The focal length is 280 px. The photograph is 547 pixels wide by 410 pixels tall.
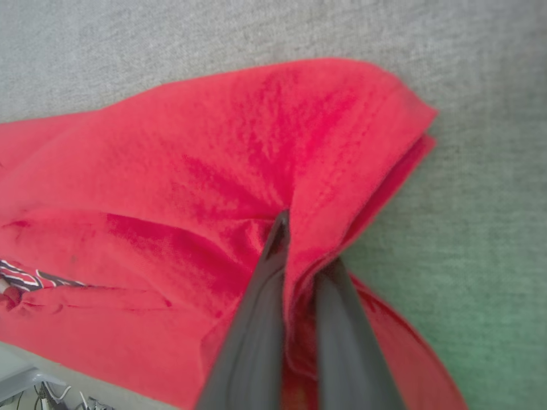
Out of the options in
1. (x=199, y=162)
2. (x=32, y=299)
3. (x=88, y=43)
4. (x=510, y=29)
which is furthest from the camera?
(x=32, y=299)

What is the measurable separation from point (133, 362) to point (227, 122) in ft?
0.448

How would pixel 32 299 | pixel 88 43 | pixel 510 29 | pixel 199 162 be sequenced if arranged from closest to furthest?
pixel 510 29, pixel 199 162, pixel 88 43, pixel 32 299

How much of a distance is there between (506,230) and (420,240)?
0.023 m

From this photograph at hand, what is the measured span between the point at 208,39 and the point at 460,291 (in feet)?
0.396

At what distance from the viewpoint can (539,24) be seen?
6.1 cm

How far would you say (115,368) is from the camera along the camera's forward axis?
15.8cm

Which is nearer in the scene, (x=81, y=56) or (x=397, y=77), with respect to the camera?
(x=397, y=77)

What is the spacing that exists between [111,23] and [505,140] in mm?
162

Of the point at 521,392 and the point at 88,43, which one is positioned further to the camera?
the point at 88,43

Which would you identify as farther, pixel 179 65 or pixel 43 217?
pixel 43 217

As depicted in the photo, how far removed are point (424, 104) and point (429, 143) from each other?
0.011 meters

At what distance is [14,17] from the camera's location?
0.176 meters

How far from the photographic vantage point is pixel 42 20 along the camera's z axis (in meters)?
0.158

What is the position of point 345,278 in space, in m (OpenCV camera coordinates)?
(0.019, 0.020, 0.073)

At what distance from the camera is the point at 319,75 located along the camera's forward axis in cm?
8.1

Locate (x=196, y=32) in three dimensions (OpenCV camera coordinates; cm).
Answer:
(-2.9, -6.6, 10.6)

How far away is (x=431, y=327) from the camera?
8.3 centimetres

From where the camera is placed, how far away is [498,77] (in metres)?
0.066

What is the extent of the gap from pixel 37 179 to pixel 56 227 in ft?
0.095

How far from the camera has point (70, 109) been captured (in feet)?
0.487

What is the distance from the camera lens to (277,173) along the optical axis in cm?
9.4

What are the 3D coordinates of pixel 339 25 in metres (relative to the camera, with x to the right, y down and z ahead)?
(0.020, -0.055, 0.082)
